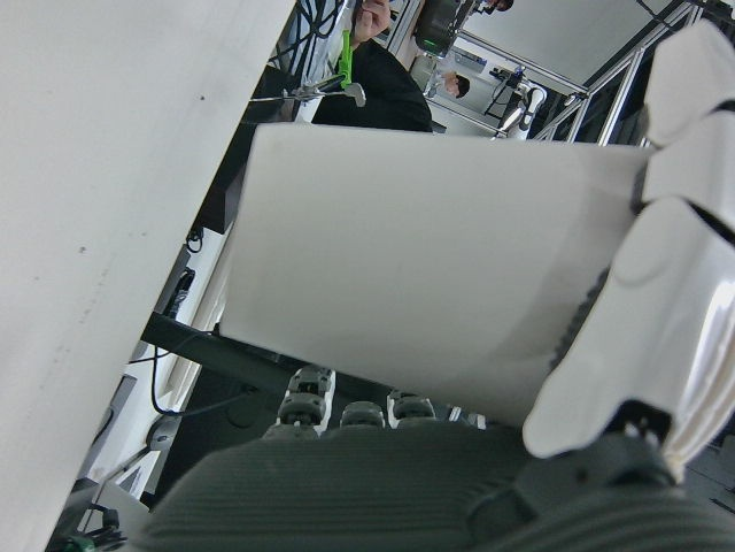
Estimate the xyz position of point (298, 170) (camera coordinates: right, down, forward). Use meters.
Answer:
(-0.016, -0.025, 0.121)

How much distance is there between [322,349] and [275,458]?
3.9 centimetres

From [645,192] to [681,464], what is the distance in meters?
0.043

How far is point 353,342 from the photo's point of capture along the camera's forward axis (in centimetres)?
12.2

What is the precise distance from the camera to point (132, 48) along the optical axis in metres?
0.294

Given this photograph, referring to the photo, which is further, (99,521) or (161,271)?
(99,521)

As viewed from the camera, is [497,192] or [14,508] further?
[14,508]

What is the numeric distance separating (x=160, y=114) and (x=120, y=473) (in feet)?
2.332

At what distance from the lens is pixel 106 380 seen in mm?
455

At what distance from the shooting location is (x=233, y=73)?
44.5 cm

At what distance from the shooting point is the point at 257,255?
12.5 centimetres

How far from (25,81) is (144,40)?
0.297 ft

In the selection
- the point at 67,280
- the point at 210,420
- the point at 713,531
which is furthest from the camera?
the point at 210,420

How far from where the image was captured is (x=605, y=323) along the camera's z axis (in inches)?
3.12

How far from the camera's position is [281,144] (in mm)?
124

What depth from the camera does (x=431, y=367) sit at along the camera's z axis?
0.117 m

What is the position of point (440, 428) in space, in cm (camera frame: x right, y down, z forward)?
(1.3, 2.7, 9.8)

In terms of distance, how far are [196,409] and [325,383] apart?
22.18 inches

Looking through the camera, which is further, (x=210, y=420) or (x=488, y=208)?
(x=210, y=420)

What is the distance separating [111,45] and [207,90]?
137 millimetres

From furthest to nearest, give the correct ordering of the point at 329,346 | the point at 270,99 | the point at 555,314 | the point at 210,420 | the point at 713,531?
the point at 210,420
the point at 270,99
the point at 329,346
the point at 555,314
the point at 713,531

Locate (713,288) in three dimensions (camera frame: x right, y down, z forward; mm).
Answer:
(47, 1, 72)

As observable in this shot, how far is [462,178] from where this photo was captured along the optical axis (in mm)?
109
